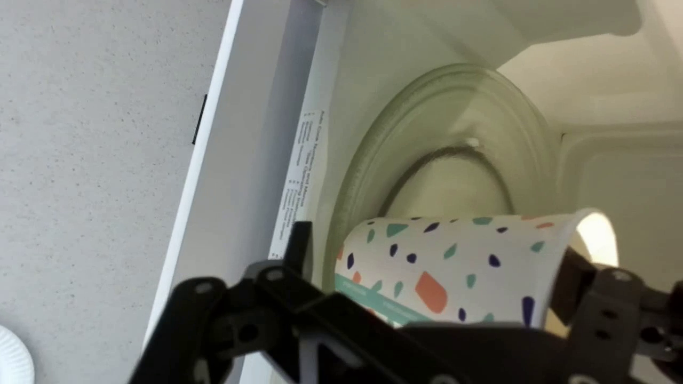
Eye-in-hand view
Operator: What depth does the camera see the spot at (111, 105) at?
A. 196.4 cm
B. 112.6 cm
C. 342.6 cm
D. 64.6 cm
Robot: D. 64.6 cm
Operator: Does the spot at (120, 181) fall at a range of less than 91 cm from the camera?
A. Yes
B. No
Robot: A. Yes
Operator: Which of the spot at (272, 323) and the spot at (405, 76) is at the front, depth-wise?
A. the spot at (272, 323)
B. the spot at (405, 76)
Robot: A. the spot at (272, 323)
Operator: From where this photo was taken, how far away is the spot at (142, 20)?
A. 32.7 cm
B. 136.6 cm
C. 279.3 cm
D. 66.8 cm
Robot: D. 66.8 cm
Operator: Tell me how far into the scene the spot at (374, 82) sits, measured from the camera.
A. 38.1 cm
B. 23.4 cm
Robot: B. 23.4 cm
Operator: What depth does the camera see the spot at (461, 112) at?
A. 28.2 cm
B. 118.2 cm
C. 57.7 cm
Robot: A. 28.2 cm
